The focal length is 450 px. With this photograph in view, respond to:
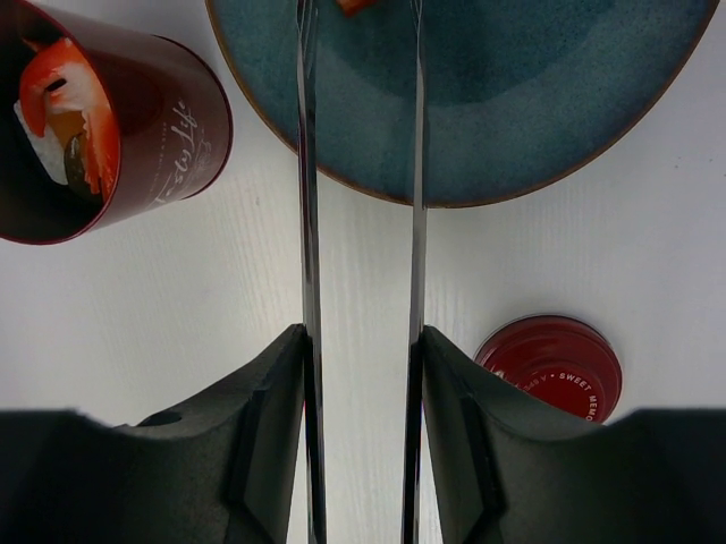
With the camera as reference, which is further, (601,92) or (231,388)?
(601,92)

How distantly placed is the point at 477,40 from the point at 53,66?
185mm

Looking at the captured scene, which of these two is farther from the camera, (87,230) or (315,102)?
(315,102)

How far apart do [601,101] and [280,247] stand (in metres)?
0.179

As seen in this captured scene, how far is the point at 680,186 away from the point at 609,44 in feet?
0.277

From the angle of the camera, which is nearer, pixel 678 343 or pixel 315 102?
pixel 315 102

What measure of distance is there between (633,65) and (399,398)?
0.713ft

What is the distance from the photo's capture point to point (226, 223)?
0.259 meters

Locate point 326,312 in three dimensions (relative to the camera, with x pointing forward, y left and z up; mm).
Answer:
(271, 25, -22)

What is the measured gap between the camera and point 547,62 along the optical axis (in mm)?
202

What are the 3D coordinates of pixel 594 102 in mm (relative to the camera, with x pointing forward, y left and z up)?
(197, -102, 78)

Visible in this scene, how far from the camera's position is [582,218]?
23.6 centimetres

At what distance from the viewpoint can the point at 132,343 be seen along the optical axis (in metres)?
0.295

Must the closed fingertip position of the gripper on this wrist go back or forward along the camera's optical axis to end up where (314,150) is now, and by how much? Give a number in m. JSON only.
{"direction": "forward", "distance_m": 0.064}

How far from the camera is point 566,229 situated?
9.41 inches

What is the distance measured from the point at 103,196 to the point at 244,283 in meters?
0.099

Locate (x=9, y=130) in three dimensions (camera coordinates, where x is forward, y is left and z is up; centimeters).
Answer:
(18.9, 15.4, 6.3)

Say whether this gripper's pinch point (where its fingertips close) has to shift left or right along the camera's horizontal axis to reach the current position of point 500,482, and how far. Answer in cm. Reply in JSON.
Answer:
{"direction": "right", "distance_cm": 2.0}

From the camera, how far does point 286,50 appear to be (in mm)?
206

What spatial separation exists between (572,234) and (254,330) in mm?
196

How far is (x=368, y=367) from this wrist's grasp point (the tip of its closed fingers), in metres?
0.138

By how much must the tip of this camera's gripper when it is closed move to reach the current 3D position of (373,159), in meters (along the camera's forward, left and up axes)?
(0.066, -0.005, 0.076)

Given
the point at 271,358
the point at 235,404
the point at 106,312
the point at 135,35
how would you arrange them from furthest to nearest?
the point at 106,312, the point at 135,35, the point at 271,358, the point at 235,404

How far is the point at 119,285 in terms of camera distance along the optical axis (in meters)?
0.280

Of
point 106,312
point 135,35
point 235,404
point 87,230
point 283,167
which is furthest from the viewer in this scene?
point 106,312

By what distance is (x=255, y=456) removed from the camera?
0.264ft

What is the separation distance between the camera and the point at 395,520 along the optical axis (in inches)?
12.75
